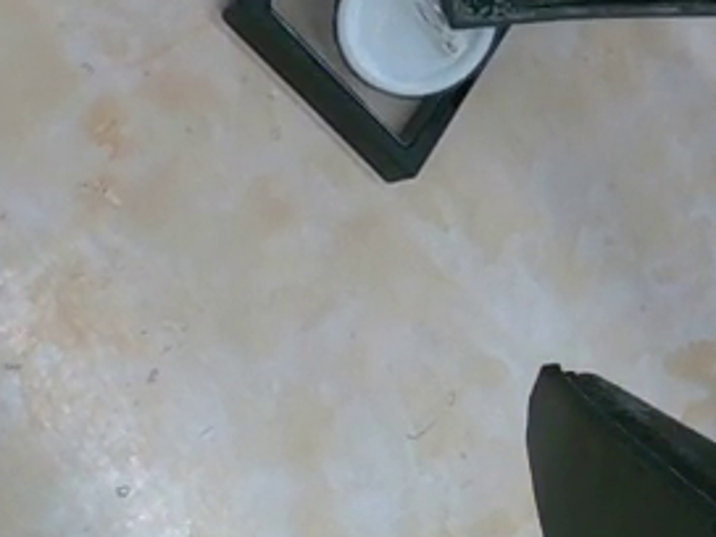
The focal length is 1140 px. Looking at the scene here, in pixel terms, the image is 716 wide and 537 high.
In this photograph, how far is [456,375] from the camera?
32.9 cm

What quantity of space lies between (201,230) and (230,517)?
0.072 meters

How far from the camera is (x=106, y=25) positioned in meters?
0.283

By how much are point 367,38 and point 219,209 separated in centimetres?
6.3

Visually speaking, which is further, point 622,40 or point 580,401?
point 622,40

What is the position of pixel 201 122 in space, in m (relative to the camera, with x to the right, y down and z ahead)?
(-0.042, -0.038, 0.295)

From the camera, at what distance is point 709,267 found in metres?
0.401

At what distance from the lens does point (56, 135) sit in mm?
270

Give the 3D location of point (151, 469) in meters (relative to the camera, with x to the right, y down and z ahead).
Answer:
(-0.050, 0.048, 0.269)

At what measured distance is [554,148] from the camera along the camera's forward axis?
0.368 meters

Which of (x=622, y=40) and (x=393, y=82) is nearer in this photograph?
(x=393, y=82)

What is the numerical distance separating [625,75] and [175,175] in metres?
0.177

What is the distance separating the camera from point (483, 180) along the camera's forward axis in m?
0.348

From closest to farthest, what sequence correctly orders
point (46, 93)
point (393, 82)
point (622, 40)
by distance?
point (46, 93), point (393, 82), point (622, 40)

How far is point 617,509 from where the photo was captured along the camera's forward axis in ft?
0.405

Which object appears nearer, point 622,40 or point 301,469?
point 301,469

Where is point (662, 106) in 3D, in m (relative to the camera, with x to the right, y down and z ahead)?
(0.101, -0.055, 0.402)

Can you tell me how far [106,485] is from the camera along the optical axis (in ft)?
0.859

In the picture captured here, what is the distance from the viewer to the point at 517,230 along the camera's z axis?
1.156 ft

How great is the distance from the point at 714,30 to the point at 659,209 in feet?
0.263

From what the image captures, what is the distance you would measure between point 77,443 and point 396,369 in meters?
0.095

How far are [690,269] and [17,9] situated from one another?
0.238 meters

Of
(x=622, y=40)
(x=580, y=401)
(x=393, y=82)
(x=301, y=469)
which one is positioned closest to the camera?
(x=580, y=401)
